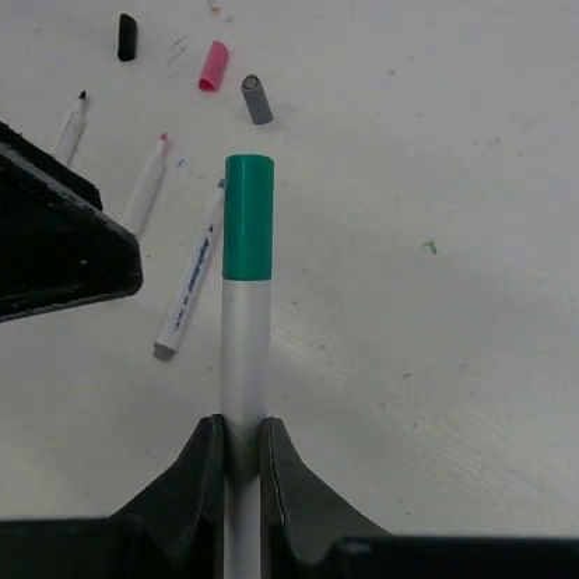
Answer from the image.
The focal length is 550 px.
Input: Which is farther out, the green cap @ (249, 171) or the white pen @ (199, 258)?
Output: the white pen
Input: How long is the green cap @ (249, 171) from one end to the other?
Output: about 29 millimeters
Input: I need the width of the green cap @ (249, 171).
Output: about 12 millimeters
Input: If you stretched a string from the grey pen cap @ (252, 87) straight to the white pen @ (199, 258), how long would it be?
Output: about 99 millimeters
